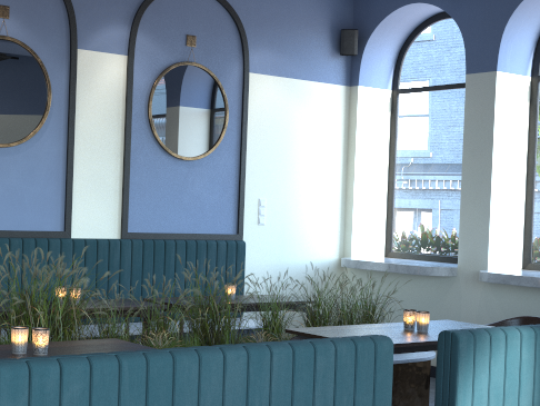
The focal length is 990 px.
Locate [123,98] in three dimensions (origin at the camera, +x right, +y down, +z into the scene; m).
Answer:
(-1.22, -0.87, 8.17)

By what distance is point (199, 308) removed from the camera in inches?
245

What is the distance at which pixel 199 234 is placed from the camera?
8676mm

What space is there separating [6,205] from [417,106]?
14.1ft

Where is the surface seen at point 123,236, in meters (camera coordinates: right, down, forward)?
(-1.22, 0.28, 8.17)

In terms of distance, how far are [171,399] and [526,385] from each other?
200 cm

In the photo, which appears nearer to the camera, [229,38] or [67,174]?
[67,174]

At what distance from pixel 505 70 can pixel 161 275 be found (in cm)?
340

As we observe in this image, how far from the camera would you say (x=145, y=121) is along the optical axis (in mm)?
8311

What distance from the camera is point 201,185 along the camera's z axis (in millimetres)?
8712

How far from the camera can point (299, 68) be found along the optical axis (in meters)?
9.43

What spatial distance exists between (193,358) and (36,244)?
446cm

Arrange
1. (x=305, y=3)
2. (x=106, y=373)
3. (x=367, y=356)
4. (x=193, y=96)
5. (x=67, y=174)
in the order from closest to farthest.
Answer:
(x=106, y=373), (x=367, y=356), (x=67, y=174), (x=193, y=96), (x=305, y=3)

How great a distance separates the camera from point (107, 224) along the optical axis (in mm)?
8089

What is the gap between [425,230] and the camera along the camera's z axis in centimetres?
973

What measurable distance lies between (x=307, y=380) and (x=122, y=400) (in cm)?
83

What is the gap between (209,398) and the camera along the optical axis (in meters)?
3.47

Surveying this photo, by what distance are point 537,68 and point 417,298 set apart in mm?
2272

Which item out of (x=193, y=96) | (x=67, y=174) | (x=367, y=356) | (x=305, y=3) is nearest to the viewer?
(x=367, y=356)

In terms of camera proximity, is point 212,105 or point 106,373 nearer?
point 106,373

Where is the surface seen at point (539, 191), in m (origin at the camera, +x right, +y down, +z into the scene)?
(2.32, -0.09, 8.78)

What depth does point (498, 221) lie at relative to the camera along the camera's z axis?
28.3 feet

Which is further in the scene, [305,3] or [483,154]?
[305,3]
